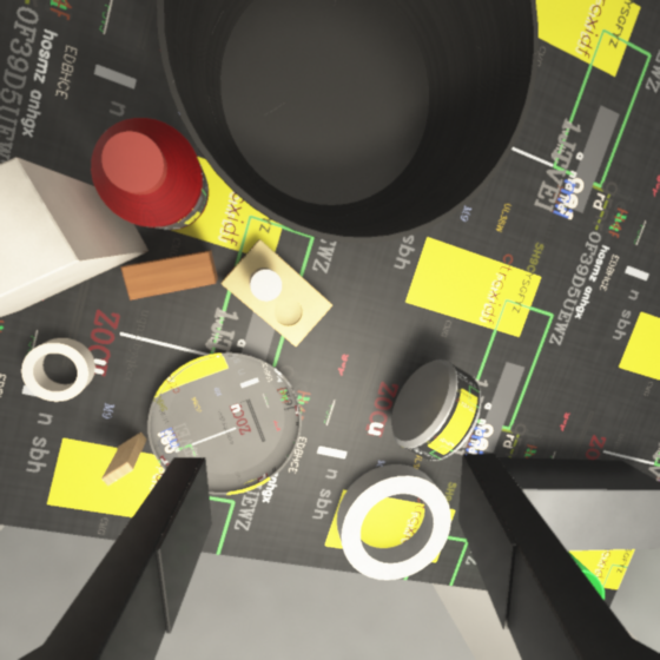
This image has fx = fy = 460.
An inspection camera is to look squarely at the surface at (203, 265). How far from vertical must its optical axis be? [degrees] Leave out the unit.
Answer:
1
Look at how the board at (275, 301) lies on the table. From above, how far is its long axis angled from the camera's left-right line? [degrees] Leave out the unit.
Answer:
43
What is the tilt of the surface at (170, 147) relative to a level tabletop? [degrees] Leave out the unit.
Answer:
56
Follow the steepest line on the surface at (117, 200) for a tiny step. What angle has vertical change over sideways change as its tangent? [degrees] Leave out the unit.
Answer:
56
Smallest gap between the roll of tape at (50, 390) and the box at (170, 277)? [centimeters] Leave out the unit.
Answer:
6.4
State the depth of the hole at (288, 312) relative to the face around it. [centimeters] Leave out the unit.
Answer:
0.5
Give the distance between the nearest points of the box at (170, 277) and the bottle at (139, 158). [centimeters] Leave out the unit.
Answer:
2.1
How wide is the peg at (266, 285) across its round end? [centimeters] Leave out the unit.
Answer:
2.4
